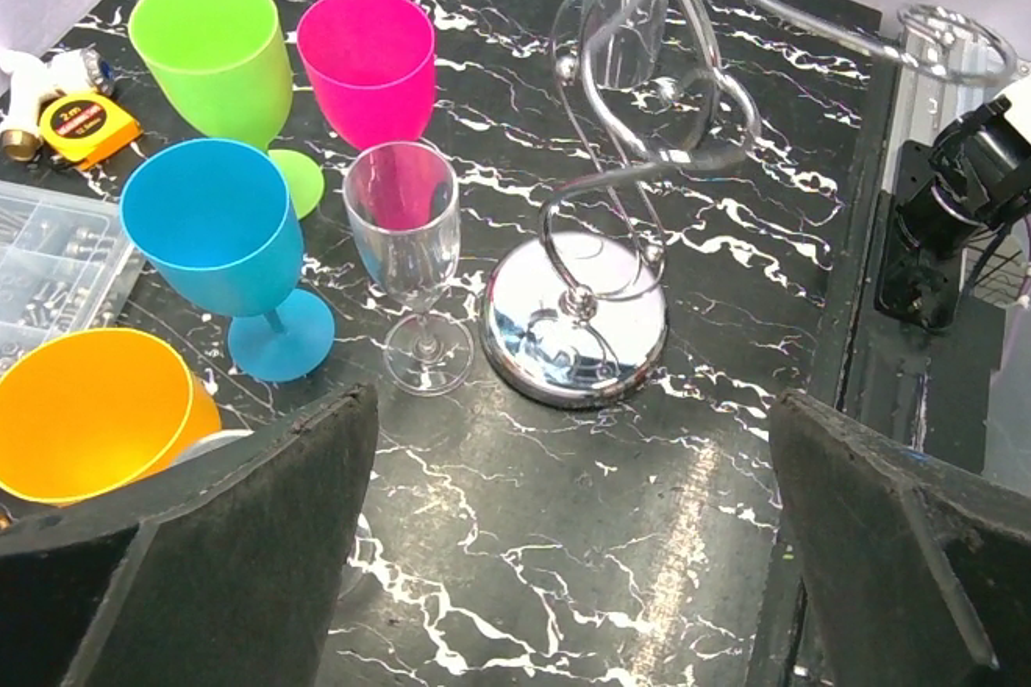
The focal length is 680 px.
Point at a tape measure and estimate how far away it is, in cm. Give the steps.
Position in the image: (88, 125)
Endpoints: (52, 149), (118, 105)
Size in pixels = √((118 − 52)² + (149 − 105)²) = 79 px
True size ≈ 5.9 cm
Distance from the camera = focal length × true size ÷ size in pixels = 680 × 5.9 ÷ 79 = 50.8 cm
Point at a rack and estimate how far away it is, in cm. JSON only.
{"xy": [575, 328], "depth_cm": 50.9}
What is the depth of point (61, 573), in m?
0.059
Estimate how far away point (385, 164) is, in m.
0.336
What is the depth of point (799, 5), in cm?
74.1
